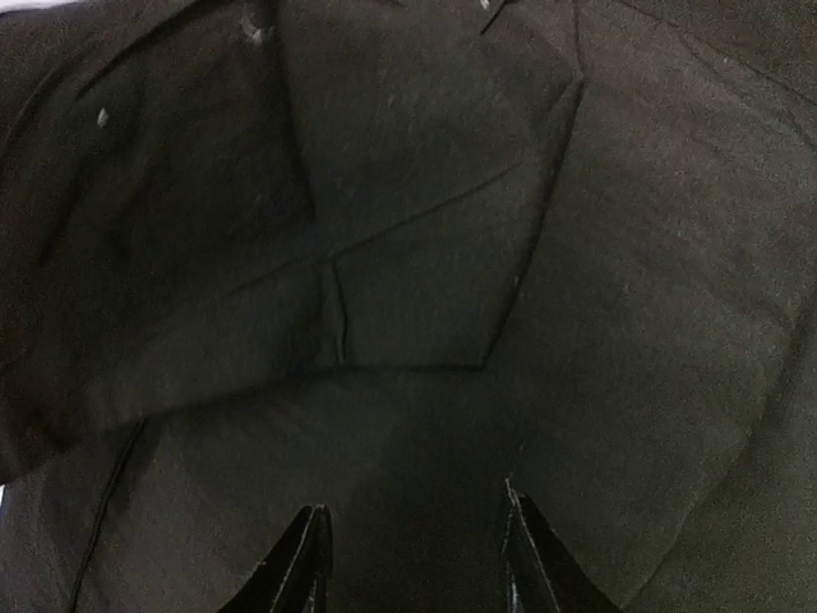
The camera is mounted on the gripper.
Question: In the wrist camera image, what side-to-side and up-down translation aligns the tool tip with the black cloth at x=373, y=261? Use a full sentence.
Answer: Aiming the tool tip at the black cloth at x=373, y=261 without moving forward requires 0.9 centimeters left and 3.6 centimeters up.

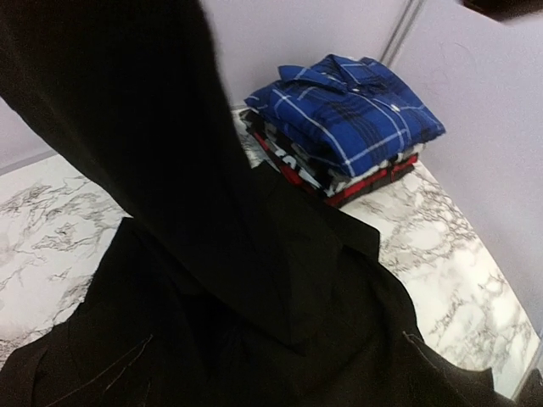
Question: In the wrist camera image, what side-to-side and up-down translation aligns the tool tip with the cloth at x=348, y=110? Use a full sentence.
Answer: Aiming the tool tip at the cloth at x=348, y=110 without moving forward requires 8.6 centimeters right and 5.9 centimeters up.

